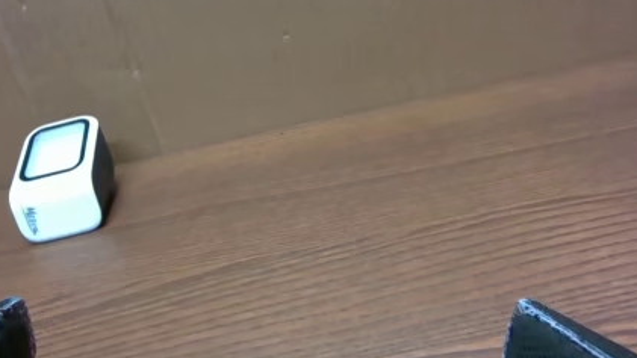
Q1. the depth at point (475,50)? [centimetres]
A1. The camera is 61.5 centimetres from point (475,50).

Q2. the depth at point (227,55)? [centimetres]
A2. The camera is 58.7 centimetres from point (227,55).

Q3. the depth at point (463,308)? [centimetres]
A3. The camera is 33.4 centimetres from point (463,308).

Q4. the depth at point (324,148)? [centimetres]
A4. The camera is 56.7 centimetres from point (324,148).

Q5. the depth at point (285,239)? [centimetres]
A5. The camera is 43.0 centimetres from point (285,239).

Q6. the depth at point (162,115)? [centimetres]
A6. The camera is 61.9 centimetres from point (162,115).

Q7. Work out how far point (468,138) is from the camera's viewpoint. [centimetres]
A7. 52.7 centimetres.

